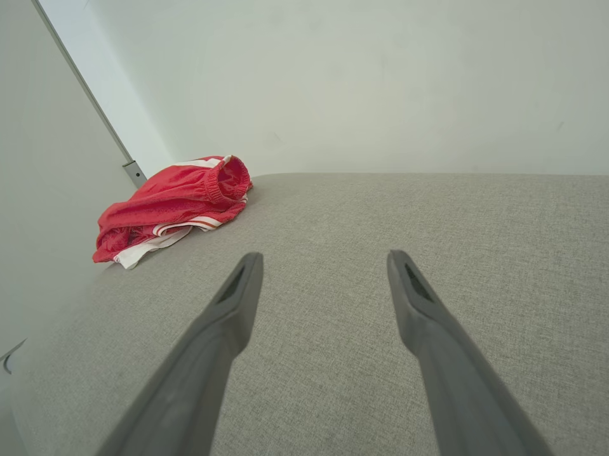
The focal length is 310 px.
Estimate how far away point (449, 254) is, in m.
0.257
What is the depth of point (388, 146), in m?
0.625
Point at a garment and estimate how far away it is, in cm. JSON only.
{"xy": [192, 195], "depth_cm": 40.3}
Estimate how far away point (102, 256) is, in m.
0.461
